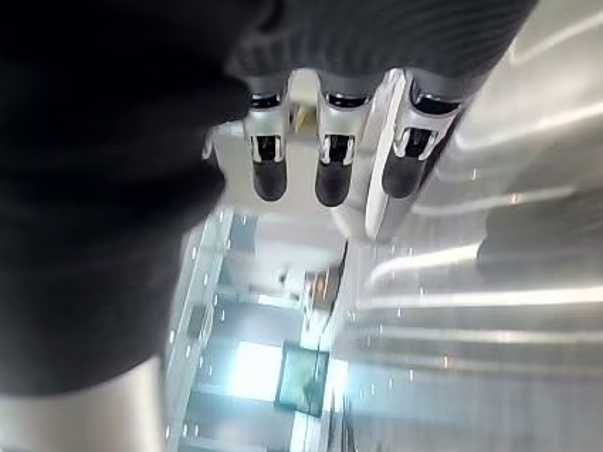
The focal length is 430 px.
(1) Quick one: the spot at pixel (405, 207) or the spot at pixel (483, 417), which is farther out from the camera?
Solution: The spot at pixel (405, 207) is deeper.
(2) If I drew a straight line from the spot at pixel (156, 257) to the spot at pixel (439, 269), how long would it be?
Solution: About 160 mm apart.
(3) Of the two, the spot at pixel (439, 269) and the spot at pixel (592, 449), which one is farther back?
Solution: The spot at pixel (439, 269) is further away.
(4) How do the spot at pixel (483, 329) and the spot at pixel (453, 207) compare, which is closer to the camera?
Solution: The spot at pixel (483, 329) is closer.
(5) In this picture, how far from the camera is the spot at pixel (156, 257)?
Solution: Estimated at 59 mm.
